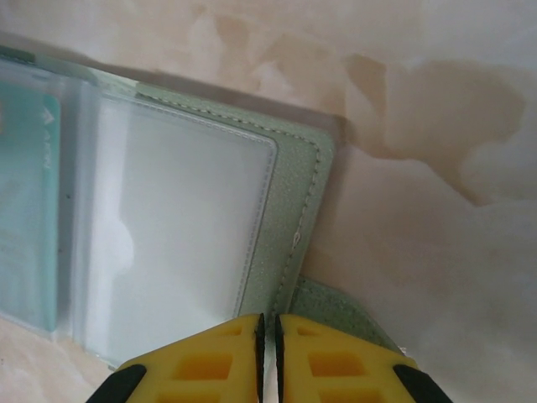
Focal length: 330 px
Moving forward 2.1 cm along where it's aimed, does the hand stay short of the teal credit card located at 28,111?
Yep
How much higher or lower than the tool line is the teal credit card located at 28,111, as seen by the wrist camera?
Nudge it 5.4 cm up.
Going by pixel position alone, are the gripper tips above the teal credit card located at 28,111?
Nope.
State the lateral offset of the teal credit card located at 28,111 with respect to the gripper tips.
7.5 cm left, more or less.
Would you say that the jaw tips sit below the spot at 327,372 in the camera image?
Nope.
